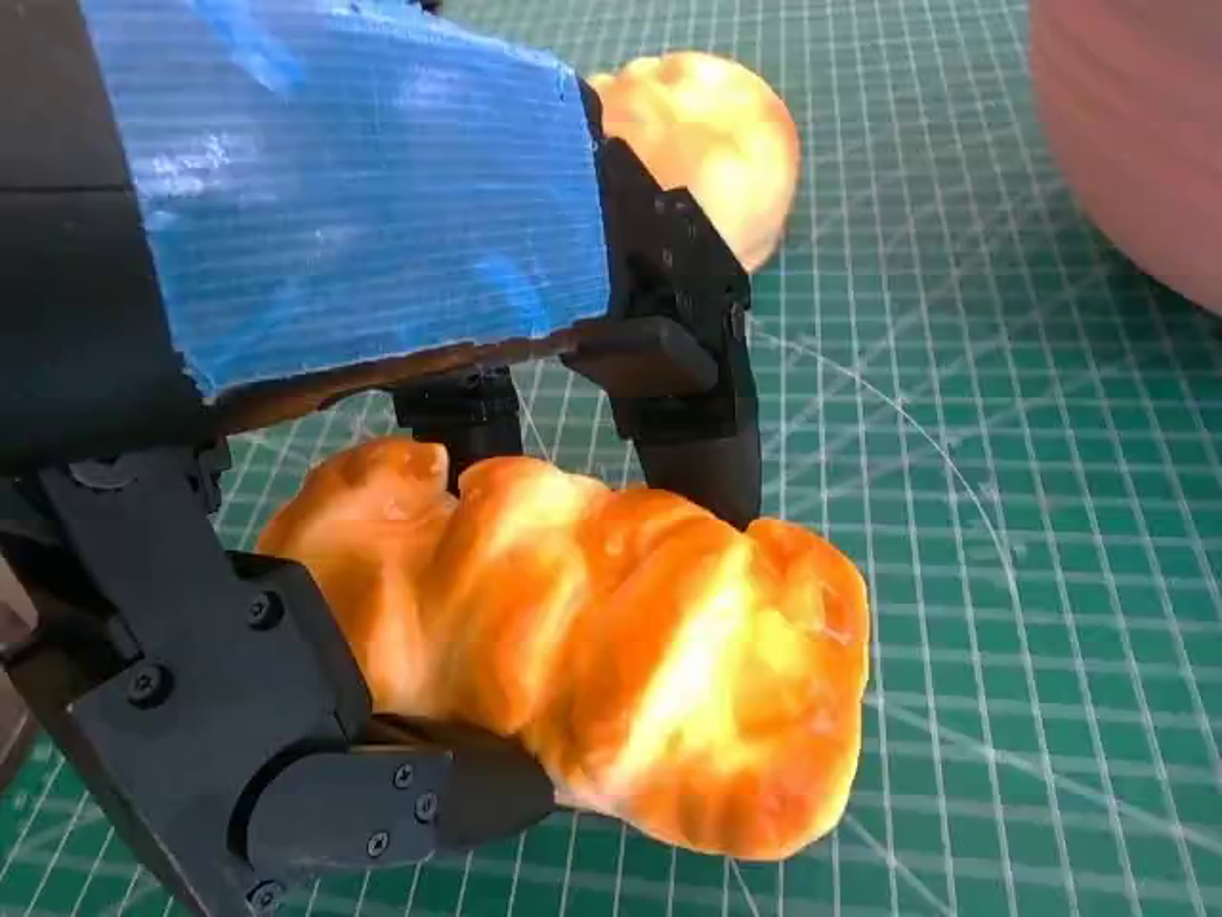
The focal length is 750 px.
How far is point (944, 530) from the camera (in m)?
0.17
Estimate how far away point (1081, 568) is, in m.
0.16
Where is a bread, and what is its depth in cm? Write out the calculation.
Pixel: (707, 125)
Edges: (637, 59), (790, 209)
Size in pixels = √((790 − 637)² + (209 − 59)²) = 214 px
Real size ≈ 6.1 cm
Depth = focal length × real size ÷ size in pixels = 750 × 6.1 ÷ 214 = 21.4 cm
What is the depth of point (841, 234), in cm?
23.2
